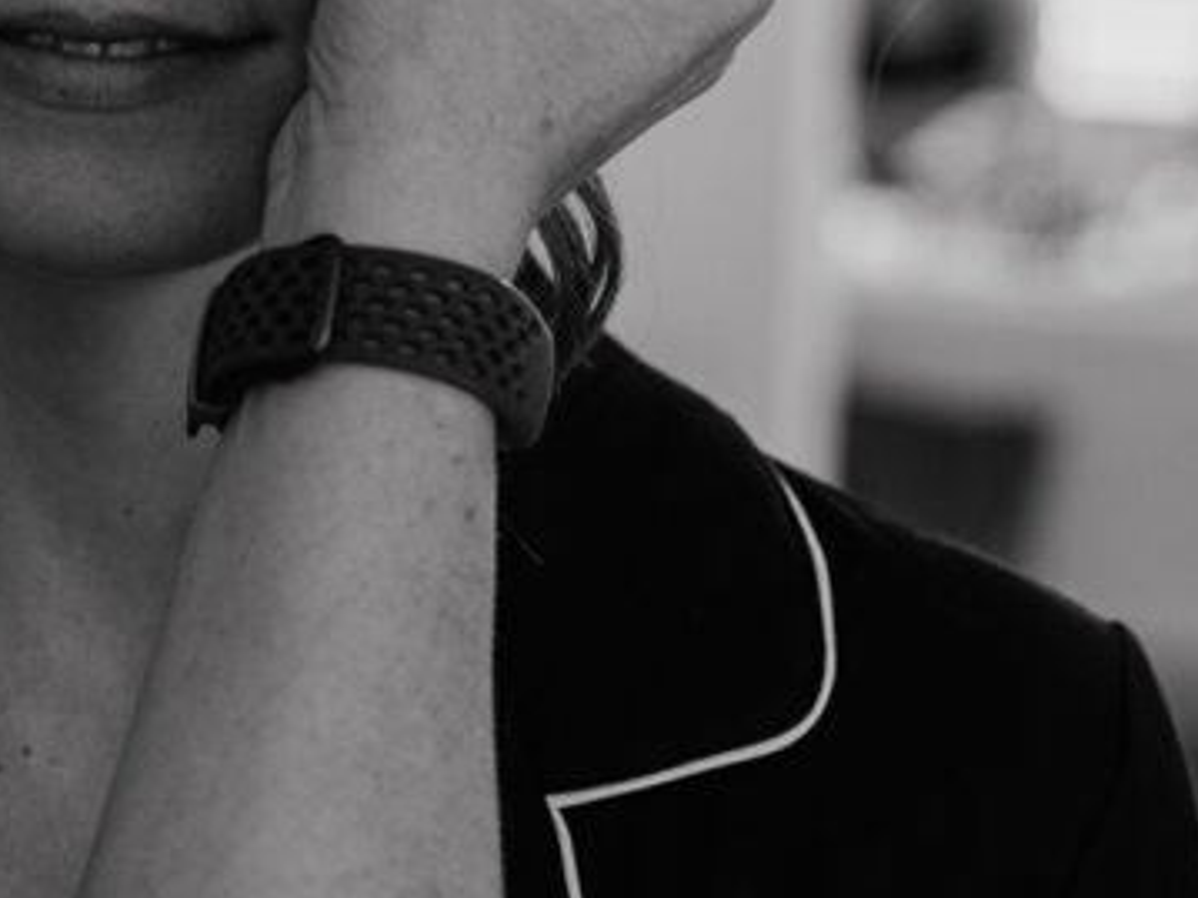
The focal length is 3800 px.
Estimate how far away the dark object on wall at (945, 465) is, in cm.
460.2
